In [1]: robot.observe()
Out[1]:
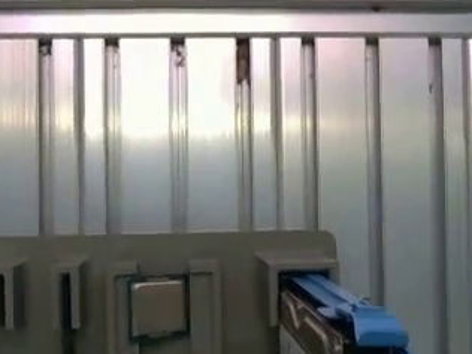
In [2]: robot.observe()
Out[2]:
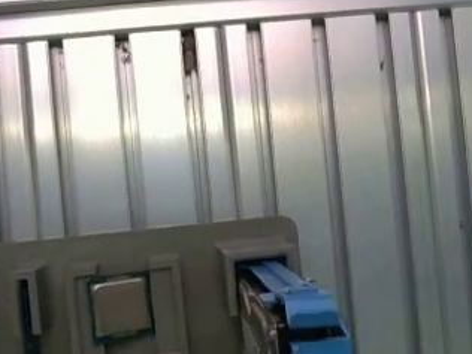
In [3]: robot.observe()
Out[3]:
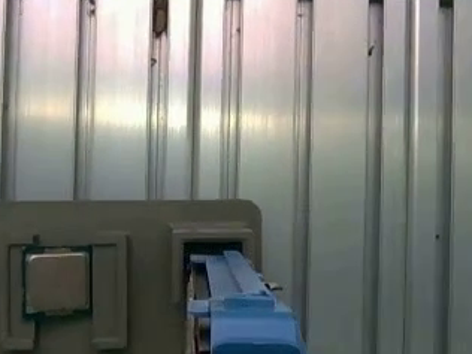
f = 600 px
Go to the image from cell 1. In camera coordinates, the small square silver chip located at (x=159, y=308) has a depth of 339 mm.
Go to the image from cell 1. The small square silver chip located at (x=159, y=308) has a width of 31 mm.
